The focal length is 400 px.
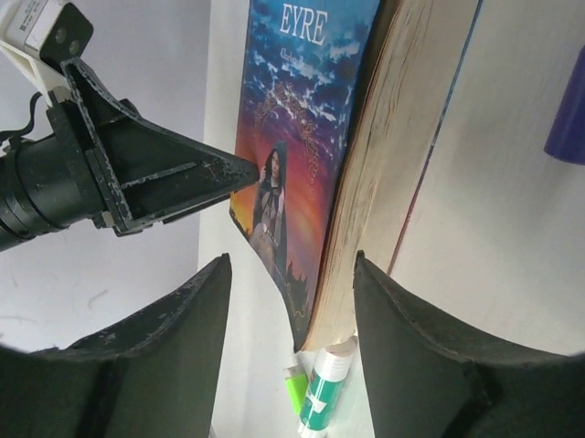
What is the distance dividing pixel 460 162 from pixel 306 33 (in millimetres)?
92

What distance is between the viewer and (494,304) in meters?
0.141

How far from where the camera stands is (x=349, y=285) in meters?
0.184

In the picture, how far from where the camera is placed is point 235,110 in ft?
1.099

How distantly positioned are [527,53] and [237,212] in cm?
20.5

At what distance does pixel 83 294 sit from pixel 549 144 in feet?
1.819

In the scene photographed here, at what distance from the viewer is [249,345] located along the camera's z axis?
366 millimetres

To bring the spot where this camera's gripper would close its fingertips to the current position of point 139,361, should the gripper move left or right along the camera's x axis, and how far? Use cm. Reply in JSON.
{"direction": "left", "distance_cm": 2.4}

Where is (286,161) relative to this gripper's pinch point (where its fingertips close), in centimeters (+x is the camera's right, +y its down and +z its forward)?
(-0.3, -4.7, 5.6)

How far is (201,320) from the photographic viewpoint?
100mm

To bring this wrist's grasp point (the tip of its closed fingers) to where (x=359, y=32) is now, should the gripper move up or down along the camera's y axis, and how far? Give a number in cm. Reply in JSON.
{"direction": "up", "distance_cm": 8.5}

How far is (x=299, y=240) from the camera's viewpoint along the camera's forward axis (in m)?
0.195

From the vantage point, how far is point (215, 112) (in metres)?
0.380

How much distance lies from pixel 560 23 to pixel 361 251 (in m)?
0.102

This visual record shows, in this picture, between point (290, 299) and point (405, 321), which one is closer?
point (405, 321)

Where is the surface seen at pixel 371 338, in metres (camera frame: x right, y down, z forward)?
(0.023, 0.035, 0.115)

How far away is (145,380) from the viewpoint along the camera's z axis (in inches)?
2.50

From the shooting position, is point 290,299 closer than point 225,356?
Yes

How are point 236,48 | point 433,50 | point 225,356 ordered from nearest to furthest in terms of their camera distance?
point 433,50, point 236,48, point 225,356

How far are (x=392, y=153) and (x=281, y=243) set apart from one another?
0.269ft

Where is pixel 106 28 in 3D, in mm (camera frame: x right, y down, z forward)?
(-185, -189, 389)

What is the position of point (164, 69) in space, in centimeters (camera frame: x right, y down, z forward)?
(-14.0, -16.2, 42.8)

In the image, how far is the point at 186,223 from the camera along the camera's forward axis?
0.534 meters

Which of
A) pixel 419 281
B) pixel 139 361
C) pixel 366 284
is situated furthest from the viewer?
pixel 419 281

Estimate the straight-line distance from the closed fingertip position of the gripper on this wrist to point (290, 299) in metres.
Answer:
0.068

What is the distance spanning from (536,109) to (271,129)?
5.28 inches

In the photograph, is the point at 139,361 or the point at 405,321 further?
the point at 405,321
